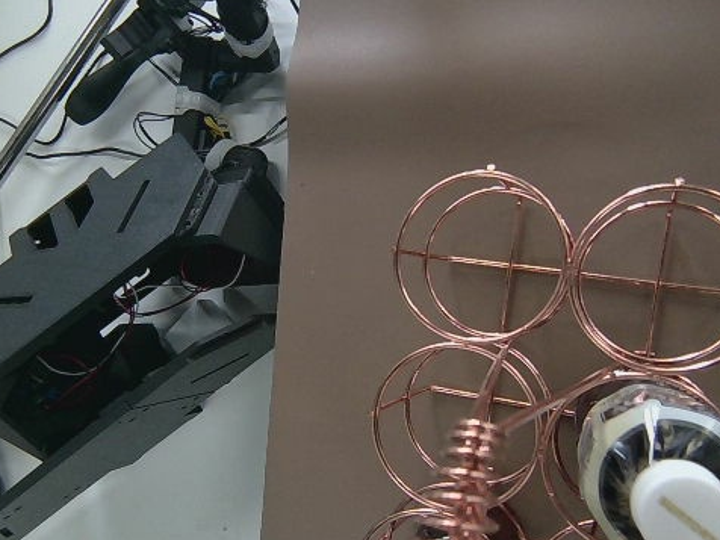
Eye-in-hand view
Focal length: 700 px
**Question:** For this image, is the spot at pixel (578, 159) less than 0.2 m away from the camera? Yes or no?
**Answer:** No.

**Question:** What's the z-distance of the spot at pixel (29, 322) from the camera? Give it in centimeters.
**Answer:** I'd estimate 50.2 cm.

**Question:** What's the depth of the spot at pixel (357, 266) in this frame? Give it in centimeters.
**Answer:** About 49.7 cm.

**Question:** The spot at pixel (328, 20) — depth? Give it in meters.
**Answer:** That's 0.514 m.

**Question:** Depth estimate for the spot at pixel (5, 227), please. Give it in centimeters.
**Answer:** 74.0 cm, roughly.

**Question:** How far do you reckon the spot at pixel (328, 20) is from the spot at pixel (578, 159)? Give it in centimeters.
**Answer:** 20.4 cm

